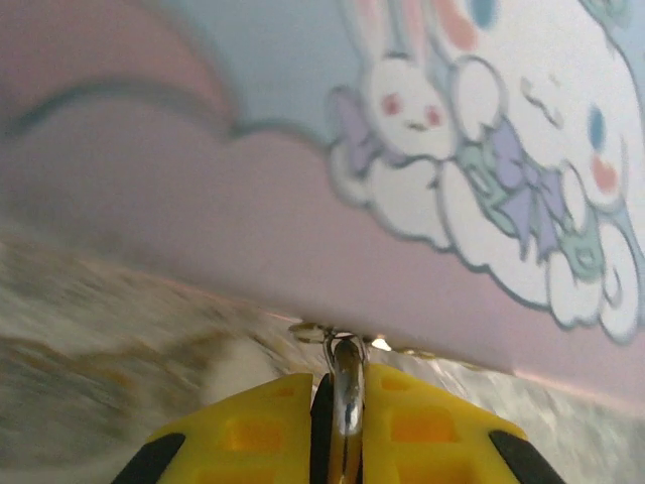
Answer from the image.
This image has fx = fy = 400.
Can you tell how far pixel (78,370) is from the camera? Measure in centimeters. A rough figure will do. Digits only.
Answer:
8
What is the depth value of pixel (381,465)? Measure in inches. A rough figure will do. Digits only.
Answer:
2
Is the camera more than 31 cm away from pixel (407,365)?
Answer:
No
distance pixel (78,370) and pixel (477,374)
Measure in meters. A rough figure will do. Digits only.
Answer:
0.14
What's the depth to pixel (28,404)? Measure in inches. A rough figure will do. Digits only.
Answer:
3
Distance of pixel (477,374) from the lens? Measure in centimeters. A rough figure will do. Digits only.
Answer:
16
